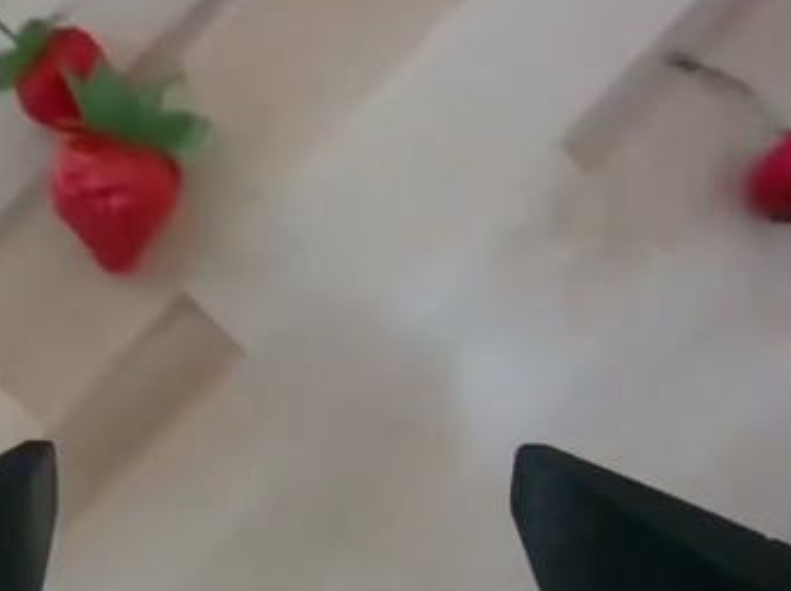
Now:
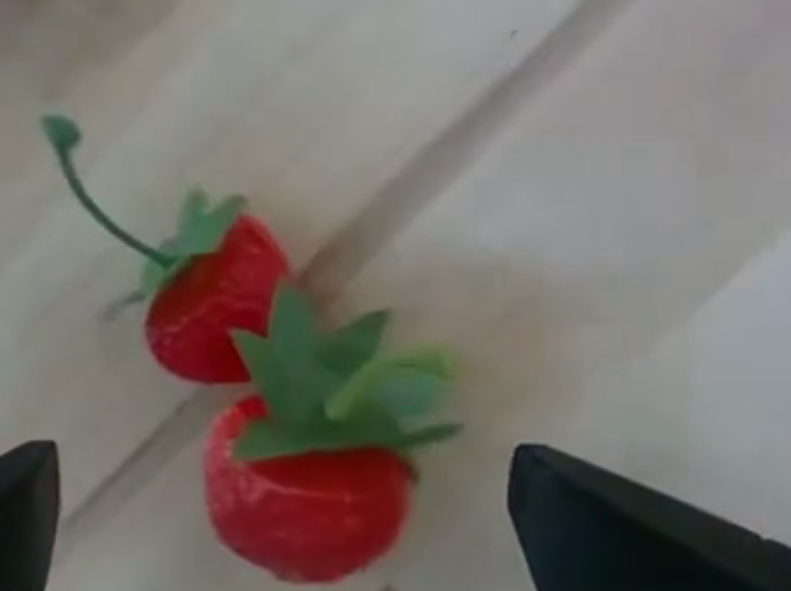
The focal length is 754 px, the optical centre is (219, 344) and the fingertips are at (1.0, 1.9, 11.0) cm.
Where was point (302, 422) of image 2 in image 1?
[104, 125]
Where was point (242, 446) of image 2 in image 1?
[72, 150]
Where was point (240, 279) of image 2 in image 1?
[71, 50]
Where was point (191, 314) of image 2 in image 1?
[41, 71]
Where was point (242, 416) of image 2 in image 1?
[73, 136]
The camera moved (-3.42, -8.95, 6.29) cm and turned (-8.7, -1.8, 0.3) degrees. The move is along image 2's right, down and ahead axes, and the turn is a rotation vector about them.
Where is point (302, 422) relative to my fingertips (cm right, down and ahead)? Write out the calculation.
Same point in image 1: (104, 125)
Lens distortion: small
Corrected for the turn = (104, 125) rotated by (8.7, 1.8, -0.3) degrees = (121, -4)
Shift in y = -4 − 422 = -426 px
Pixels from centre = -4 − 344 = -348 px
Depth = (focal length × move down − pixels from centre × move ahead) / shift = (754 × (-8.95) − (-348) × 6.29) / (-426) = (-6748.3 − (-2188.92)) / (-426) = -4559.38 / (-426) = 10.7 cm
Right of the camera = (x − centre x) × depth / focal length = (302 − 219) × 10.7 / 754 = 1.2 cm
Down from the camera = (y − centre y) × depth / focal length = (422 − 344) × 10.7 / 754 = 1.1 cm
Offset = (right, down, depth) − fingertips = (1.2, 1.1, 10.7) − (1.0, 1.9, 11.0) = (0.2, -0.8, -0.3) cm
Would the fingertips close on that exact spot? yes
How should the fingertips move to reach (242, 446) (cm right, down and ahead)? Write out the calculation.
Same point in image 1: (72, 150)
Lens distortion: small
Corrected for the turn = (72, 150) rotated by (8.7, 1.8, -0.3) degrees = (88, 24)
Shift in y = 24 − 446 = -422 px
Pixels from centre = 24 − 344 = -320 px
Depth = (focal length × move down − pixels from centre × move ahead) / shift = (754 × (-8.95) − (-320) × 6.29) / (-422) = (-6748.3 − (-2012.8)) / (-422) = -4735.5 / (-422) = 11.2 cm
Right of the camera = (x − centre x) × depth / focal length = (242 − 219) × 11.2 / 754 = 0.3 cm
Down from the camera = (y − centre y) × depth / focal length = (446 − 344) × 11.2 / 754 = 1.5 cm
Offset = (right, down, depth) − fingertips = (0.3, 1.5, 11.2) − (1.0, 1.9, 11.0) = (-0.7, -0.4, 0.2) cm
Would the fingertips close on that exact spot? yes
